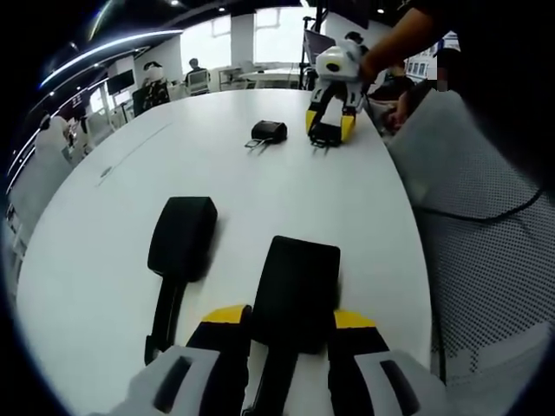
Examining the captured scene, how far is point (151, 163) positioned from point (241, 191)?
0.20 m

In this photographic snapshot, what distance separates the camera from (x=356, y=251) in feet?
0.51

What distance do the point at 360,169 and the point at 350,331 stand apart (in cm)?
21.7

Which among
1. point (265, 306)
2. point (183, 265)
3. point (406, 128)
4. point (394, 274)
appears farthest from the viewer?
point (406, 128)

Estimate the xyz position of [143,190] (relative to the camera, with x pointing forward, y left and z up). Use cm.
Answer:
(20.2, 20.1, 4.2)

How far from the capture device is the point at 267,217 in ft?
0.58

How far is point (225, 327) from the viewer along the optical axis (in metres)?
0.08

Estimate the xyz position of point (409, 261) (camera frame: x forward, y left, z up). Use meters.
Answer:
(0.147, -0.122, -0.041)

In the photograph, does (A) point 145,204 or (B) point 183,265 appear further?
(A) point 145,204

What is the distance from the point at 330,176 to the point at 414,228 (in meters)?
0.12

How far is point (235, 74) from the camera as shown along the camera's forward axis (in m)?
3.31

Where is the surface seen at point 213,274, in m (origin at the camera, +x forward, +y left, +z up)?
(0.137, 0.058, -0.044)

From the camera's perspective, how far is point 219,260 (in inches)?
5.72

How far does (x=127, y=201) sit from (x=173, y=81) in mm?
5030

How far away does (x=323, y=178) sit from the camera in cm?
21.7

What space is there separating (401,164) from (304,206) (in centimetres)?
21.9

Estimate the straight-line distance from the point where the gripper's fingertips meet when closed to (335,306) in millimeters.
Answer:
36

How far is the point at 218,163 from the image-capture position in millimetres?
235

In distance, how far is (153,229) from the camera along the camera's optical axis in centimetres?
16.2

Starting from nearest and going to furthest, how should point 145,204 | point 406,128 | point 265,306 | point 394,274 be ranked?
1. point 265,306
2. point 394,274
3. point 145,204
4. point 406,128

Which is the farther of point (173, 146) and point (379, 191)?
point (173, 146)

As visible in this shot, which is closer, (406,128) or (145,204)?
(145,204)

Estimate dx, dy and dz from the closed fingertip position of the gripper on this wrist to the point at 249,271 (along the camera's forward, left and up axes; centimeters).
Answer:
(2.5, 3.2, 1.7)

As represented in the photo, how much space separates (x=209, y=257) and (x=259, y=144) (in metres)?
0.19

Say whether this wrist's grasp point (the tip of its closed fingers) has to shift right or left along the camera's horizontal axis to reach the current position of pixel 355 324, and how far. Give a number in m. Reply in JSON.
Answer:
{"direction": "right", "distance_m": 0.033}

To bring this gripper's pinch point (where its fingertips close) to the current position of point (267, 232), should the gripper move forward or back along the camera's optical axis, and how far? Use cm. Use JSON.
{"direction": "forward", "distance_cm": 4.9}

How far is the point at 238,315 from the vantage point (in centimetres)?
8.9
